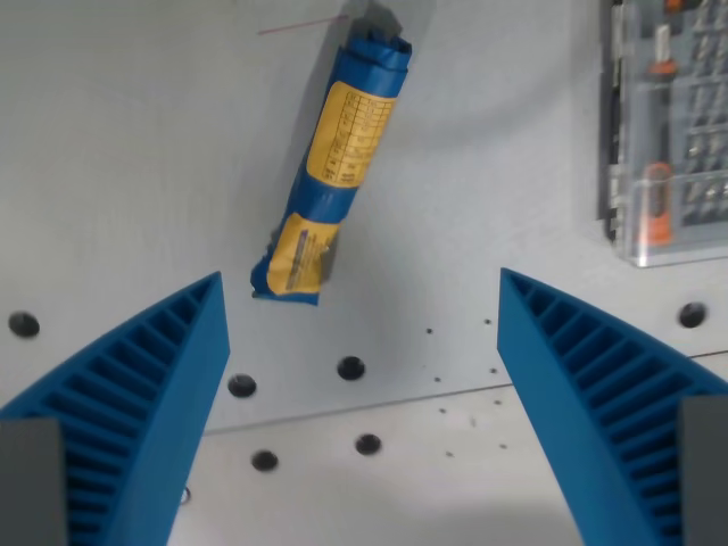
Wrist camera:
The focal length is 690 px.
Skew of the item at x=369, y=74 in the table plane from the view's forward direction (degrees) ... 23
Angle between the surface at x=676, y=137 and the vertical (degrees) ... 87
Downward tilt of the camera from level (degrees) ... 64
